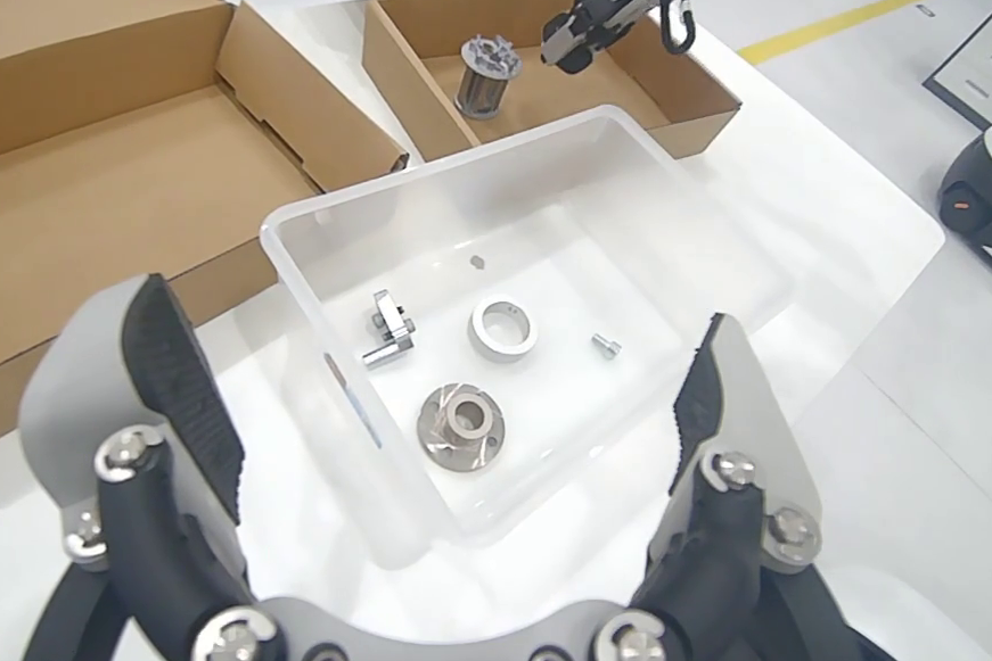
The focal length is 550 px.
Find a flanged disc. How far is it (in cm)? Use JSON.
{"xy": [464, 428], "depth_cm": 35.1}
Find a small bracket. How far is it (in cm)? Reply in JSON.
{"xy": [390, 335], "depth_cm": 37.0}
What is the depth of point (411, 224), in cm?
37.9
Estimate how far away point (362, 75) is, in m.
0.535
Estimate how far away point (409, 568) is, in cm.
30.7
